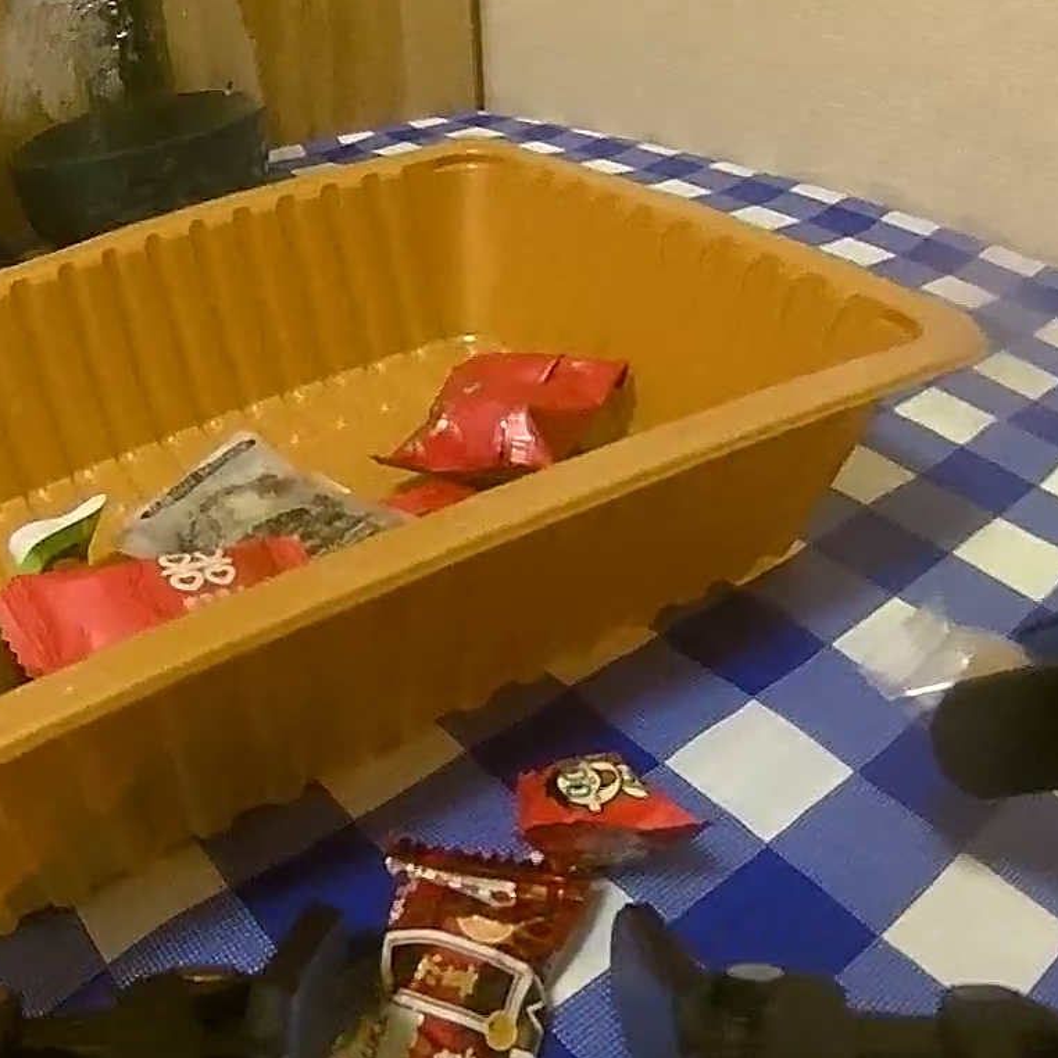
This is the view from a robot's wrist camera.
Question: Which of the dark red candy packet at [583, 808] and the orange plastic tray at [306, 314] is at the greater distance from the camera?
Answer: The orange plastic tray.

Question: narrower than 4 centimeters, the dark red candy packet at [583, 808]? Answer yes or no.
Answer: Yes.

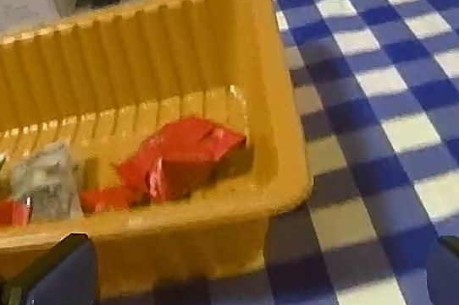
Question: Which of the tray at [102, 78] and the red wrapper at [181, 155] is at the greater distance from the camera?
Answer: The tray.

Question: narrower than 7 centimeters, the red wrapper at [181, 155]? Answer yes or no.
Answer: Yes.

